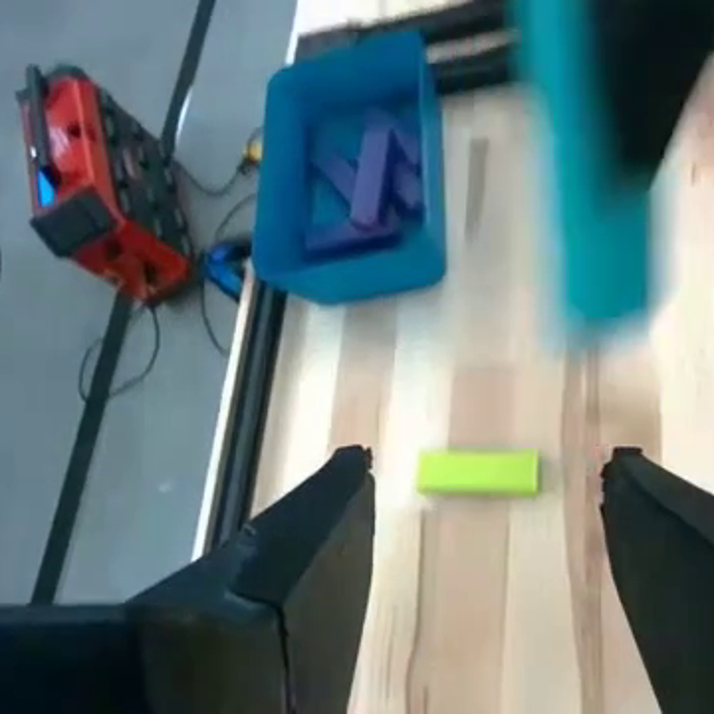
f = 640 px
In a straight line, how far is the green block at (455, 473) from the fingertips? 11.4 inches
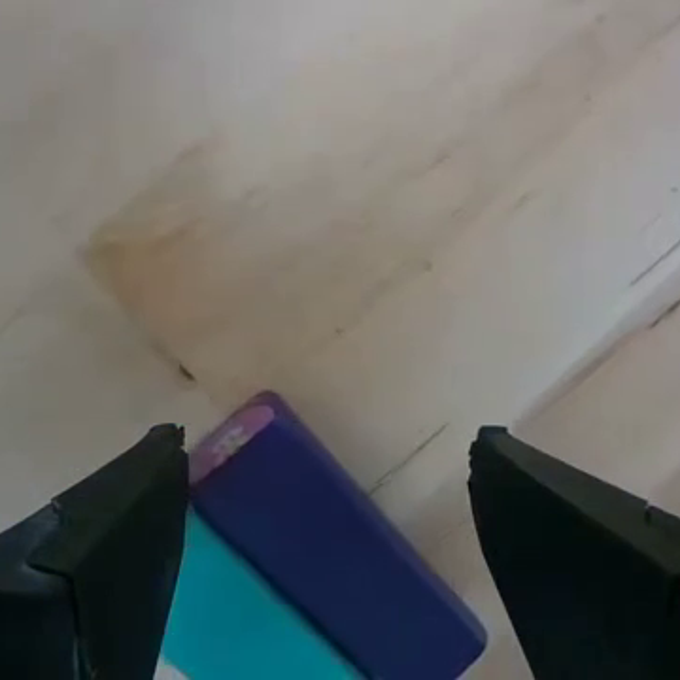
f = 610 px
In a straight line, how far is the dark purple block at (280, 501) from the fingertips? 0.6 inches
